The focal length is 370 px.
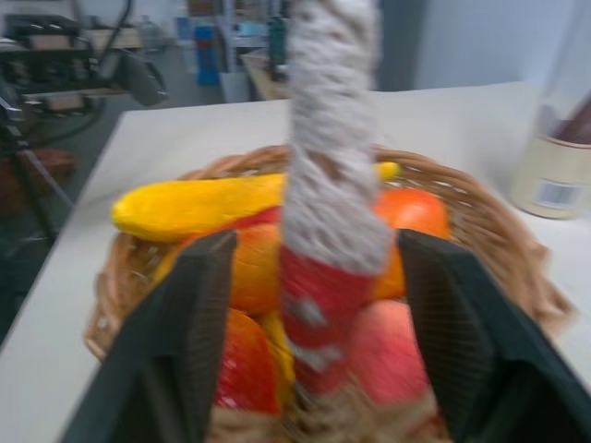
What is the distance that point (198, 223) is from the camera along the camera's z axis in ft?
0.62

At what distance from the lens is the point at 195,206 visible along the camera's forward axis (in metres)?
0.19

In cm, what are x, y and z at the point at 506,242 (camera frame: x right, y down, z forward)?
(11.4, 1.1, 19.2)

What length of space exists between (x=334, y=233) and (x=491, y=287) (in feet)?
0.10

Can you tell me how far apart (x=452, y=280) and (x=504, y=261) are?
14.6 centimetres

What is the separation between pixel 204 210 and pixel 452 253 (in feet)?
0.47

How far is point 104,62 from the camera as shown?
236 millimetres

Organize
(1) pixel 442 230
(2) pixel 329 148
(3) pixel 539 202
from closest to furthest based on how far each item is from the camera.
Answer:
(2) pixel 329 148 → (1) pixel 442 230 → (3) pixel 539 202

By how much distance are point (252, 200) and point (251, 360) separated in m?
0.09

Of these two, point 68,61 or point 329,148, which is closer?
point 329,148

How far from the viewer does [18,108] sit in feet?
0.70

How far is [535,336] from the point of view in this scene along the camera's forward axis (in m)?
0.06

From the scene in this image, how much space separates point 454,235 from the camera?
0.22 metres

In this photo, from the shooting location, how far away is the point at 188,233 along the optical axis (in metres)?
0.19

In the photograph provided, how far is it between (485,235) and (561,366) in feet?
0.53

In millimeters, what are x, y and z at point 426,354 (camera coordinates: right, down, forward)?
(30, 30, 82)

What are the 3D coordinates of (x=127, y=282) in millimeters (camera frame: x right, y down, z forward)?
(-79, 30, 176)

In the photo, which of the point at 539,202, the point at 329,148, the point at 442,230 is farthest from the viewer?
the point at 539,202

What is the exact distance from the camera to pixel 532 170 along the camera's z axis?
0.34m

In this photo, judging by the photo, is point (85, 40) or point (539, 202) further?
point (539, 202)

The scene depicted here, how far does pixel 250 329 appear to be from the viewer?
14.9 cm

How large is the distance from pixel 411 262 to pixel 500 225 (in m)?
0.14

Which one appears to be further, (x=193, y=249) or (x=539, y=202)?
(x=539, y=202)
